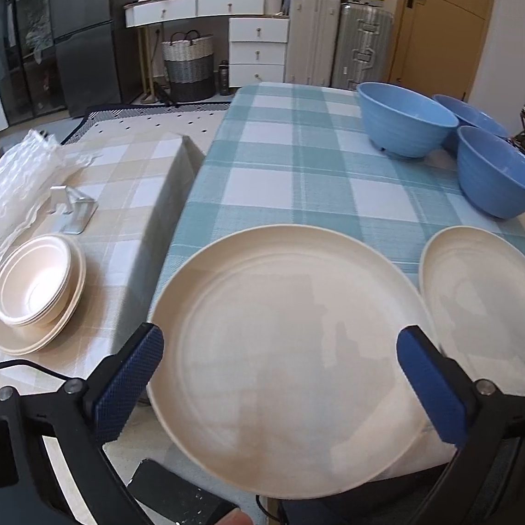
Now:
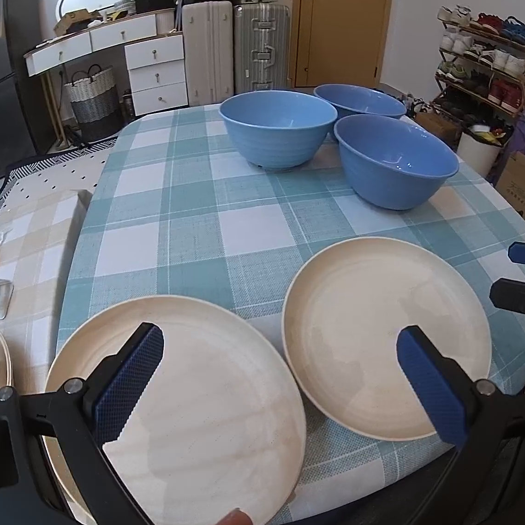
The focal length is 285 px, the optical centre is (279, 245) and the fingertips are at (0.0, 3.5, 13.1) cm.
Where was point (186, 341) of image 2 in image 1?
[328, 277]
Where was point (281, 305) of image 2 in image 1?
[414, 267]
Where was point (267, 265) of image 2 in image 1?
[395, 232]
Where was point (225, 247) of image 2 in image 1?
[358, 208]
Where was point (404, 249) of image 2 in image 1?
[504, 247]
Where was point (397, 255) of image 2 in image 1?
[498, 251]
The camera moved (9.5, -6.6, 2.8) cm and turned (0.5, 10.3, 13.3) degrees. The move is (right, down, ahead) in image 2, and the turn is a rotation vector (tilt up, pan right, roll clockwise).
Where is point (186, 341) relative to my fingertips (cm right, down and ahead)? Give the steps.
Match in image 1: (328, 277)
Lens distortion: too large to triangulate
Estimated depth ≈ 25.7 cm
Right of the camera ≈ -9.2 cm
Down from the camera ≈ 9.4 cm
Offset = (right, down, depth) - fingertips = (-9.2, 9.4, 25.7) - (0.0, 3.5, 13.1) = (-9.2, 5.9, 12.6) cm
Would the fingertips close on that exact spot? no
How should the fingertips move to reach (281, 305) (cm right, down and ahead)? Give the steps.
Match in image 1: (414, 267)
Lens distortion: too large to triangulate
Estimated depth ≈ 30.8 cm
Right of the camera ≈ 0.2 cm
Down from the camera ≈ 6.7 cm
Offset = (right, down, depth) - fingertips = (0.2, 6.7, 30.8) - (0.0, 3.5, 13.1) = (0.2, 3.2, 17.7) cm
Would the fingertips close on that exact spot? no
